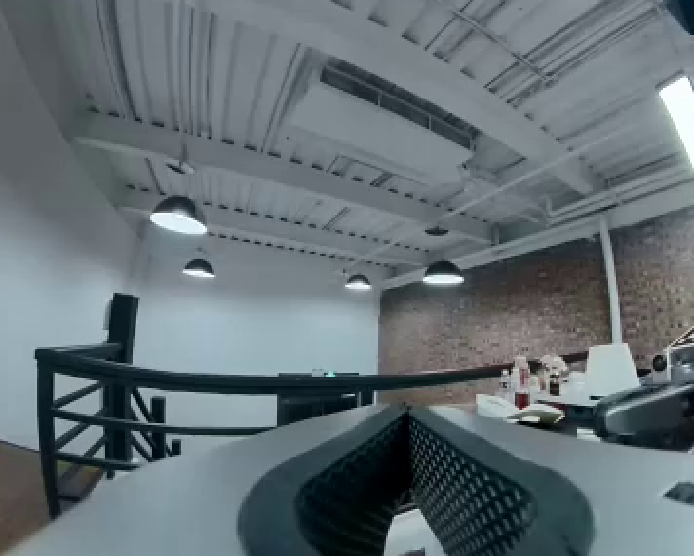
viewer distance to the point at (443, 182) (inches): 106.7
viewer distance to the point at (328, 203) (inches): 170.2
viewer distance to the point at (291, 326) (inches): 258.1
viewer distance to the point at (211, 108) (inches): 96.1
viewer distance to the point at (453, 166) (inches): 95.9
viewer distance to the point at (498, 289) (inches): 169.1
